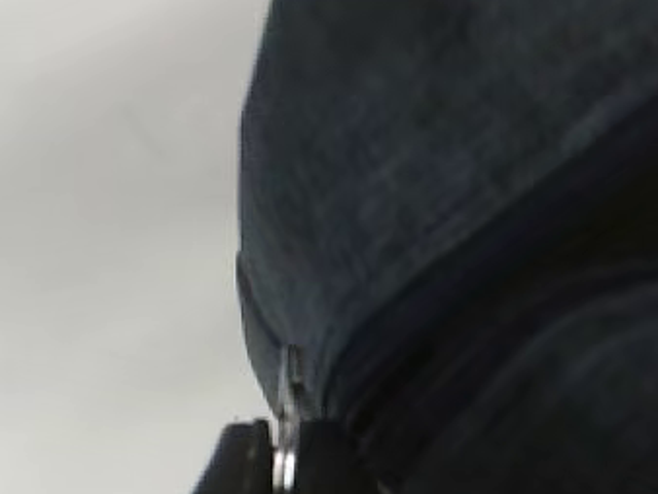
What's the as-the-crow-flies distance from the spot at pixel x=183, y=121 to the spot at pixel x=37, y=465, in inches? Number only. 5.0
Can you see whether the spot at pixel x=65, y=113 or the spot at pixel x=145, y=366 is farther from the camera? spot at pixel x=65, y=113
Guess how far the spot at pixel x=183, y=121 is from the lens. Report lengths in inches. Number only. 12.5
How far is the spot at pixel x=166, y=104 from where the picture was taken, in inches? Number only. 12.8
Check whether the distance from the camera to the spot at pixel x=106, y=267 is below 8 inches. no
